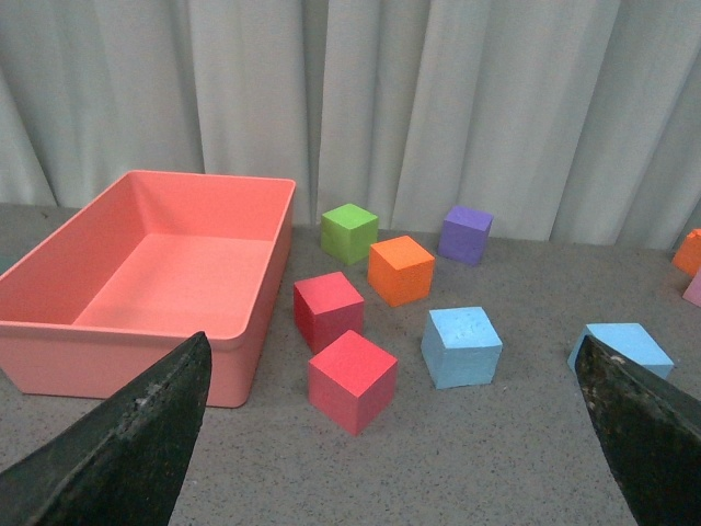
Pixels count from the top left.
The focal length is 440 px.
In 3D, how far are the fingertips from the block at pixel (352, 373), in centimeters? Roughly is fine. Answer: 30 centimeters.
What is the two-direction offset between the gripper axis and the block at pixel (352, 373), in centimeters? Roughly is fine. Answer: 1 centimeter left; 21 centimeters down.
